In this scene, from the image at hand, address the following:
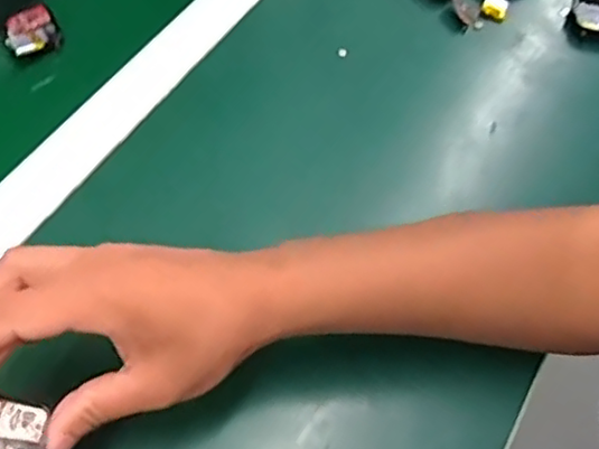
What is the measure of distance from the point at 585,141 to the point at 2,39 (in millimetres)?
420

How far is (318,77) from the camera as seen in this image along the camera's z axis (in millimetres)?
533

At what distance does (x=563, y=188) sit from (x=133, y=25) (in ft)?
1.386

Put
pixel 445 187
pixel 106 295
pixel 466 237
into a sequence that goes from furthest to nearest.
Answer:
pixel 445 187 → pixel 466 237 → pixel 106 295

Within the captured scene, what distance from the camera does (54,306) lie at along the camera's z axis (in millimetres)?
292

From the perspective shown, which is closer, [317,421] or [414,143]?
[317,421]

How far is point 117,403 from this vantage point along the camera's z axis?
0.318 meters

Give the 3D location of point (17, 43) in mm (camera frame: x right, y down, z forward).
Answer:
(-197, -127, 494)

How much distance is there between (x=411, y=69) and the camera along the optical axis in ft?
1.740

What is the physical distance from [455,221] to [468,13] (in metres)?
0.246

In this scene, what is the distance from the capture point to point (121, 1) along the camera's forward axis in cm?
66.9

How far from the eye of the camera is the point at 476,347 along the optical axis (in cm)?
39.3

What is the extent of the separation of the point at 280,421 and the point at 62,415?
4.56 inches

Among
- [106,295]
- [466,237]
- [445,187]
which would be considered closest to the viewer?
[106,295]

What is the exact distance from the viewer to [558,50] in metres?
0.543

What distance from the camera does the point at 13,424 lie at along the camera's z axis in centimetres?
31.9

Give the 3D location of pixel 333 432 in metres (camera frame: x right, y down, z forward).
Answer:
(0.018, 0.111, 0.384)

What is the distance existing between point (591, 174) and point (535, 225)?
148 mm

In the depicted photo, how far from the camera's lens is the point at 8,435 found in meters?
0.316

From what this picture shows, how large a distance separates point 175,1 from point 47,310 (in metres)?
0.469

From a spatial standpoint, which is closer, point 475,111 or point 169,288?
point 169,288

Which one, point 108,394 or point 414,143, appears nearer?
point 108,394

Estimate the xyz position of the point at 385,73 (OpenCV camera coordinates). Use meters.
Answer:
(0.064, -0.112, 0.526)
